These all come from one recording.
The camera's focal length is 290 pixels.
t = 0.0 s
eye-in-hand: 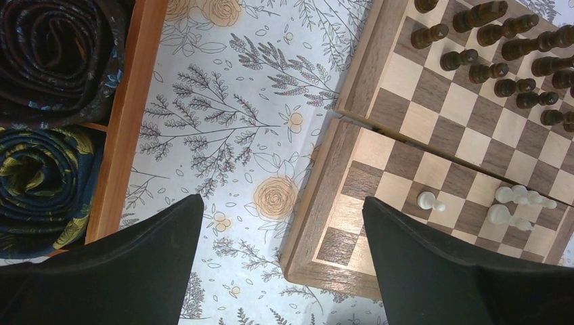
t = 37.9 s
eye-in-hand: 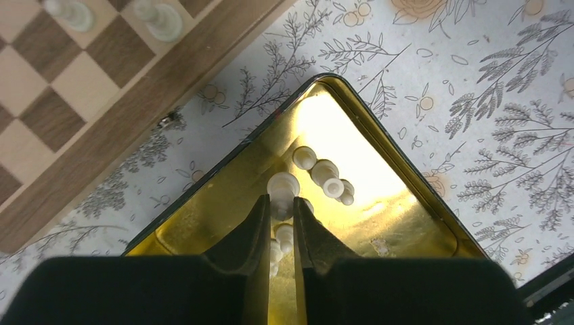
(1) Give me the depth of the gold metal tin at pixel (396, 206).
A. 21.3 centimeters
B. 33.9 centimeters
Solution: A.
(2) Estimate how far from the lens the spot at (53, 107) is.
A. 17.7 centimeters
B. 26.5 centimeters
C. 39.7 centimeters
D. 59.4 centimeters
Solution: A.
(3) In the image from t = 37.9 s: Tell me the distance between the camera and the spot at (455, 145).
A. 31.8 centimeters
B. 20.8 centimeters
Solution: B.
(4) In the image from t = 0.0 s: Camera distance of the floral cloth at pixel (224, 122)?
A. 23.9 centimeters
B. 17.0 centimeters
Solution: A.
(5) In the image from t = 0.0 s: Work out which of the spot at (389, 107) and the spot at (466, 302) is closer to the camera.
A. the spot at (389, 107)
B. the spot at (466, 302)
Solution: B.
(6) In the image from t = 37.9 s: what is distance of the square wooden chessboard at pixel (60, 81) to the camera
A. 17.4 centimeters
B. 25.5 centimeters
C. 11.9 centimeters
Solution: A.
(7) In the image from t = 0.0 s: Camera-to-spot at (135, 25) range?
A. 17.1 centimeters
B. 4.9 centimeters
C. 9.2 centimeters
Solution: A.
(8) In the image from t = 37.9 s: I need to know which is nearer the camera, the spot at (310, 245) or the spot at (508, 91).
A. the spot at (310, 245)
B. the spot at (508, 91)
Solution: A.
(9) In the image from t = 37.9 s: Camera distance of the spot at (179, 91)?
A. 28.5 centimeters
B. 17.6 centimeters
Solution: B.
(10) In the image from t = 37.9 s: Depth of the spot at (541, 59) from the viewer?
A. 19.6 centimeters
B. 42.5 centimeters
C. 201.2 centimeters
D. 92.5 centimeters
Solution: A.
